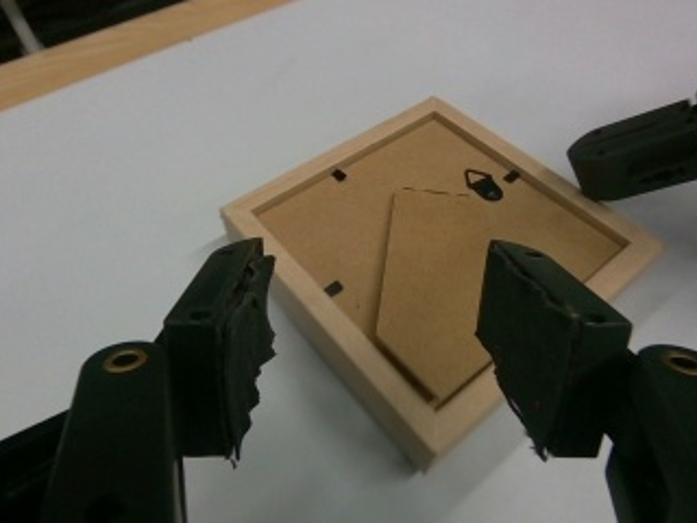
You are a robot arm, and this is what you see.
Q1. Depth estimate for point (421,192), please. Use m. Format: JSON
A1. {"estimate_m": 0.193}

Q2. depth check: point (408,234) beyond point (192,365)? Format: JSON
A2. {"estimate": true}

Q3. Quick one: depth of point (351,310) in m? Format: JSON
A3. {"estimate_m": 0.162}

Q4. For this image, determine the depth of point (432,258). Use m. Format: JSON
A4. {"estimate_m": 0.171}

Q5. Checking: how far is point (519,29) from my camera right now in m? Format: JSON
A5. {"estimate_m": 0.329}

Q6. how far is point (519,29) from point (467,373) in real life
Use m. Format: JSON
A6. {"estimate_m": 0.281}

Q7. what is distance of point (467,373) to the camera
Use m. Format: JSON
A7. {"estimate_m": 0.143}

